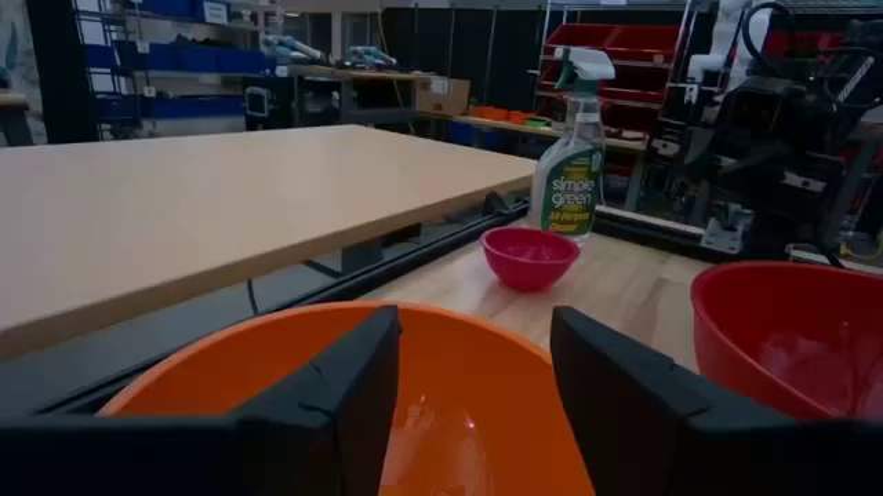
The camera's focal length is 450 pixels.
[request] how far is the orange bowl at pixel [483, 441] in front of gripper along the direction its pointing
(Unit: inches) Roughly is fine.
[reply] 5 in
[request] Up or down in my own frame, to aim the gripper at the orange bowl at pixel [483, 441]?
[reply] down
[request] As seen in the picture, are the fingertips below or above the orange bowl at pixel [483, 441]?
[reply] above
